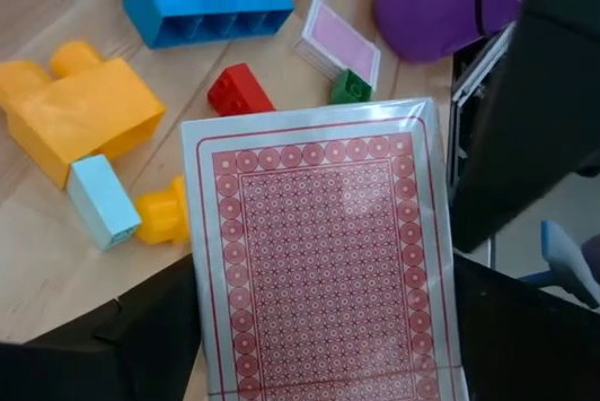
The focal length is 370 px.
fingertip aim correction toward the pink-backed card pack @ 317,186 (centimetres; positive means right and down)	+0, -3
